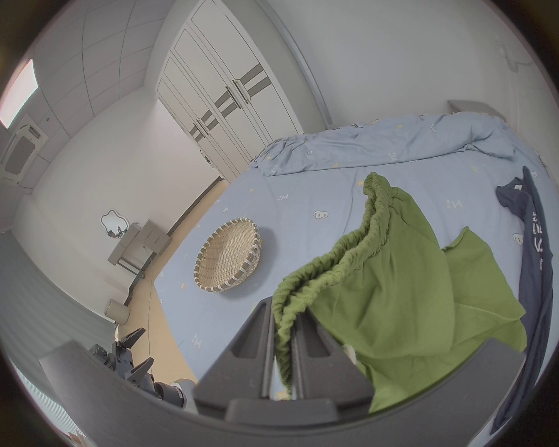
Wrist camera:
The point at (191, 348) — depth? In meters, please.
I'd estimate 0.423 meters.

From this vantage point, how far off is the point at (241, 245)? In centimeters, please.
Looks like 59.6 centimeters.

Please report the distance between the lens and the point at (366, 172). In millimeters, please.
About 487 millimeters.

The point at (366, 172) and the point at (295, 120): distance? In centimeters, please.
About 85.2 centimeters.

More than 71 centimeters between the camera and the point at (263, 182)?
Yep.

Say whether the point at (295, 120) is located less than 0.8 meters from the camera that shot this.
Nope.

